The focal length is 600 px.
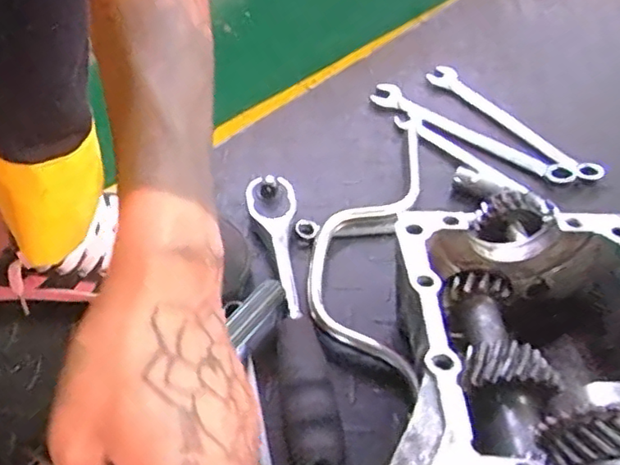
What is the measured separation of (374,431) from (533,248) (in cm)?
15.3

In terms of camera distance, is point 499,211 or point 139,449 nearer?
point 139,449

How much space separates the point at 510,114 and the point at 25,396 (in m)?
0.496

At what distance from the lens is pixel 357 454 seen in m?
0.383

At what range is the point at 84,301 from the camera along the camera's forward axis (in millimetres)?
413

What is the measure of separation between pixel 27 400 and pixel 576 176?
481 mm

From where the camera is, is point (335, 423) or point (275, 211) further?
point (275, 211)

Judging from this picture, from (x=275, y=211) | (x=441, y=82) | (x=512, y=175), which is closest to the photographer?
(x=275, y=211)

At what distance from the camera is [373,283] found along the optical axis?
47.6 centimetres

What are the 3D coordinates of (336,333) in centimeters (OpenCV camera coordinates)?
(1.8, 7.0, 42.4)

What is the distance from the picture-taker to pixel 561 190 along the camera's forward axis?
558 mm

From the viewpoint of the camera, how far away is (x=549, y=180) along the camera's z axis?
557 millimetres

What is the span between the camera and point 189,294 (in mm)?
248

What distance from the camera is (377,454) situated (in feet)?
1.262

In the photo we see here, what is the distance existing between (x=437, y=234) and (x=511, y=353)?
0.081 m

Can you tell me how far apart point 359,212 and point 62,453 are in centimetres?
32.3

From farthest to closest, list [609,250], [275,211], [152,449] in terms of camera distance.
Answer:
[275,211], [609,250], [152,449]

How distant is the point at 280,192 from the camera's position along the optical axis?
0.497 metres

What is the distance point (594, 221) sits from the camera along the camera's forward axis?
1.269ft

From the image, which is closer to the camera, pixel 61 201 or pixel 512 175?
pixel 61 201

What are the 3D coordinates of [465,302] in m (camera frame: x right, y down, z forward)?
(0.096, 0.044, 0.395)

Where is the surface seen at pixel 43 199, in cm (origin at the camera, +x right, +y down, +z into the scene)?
(-10.0, -1.2, 21.3)

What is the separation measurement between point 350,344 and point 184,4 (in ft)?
0.817
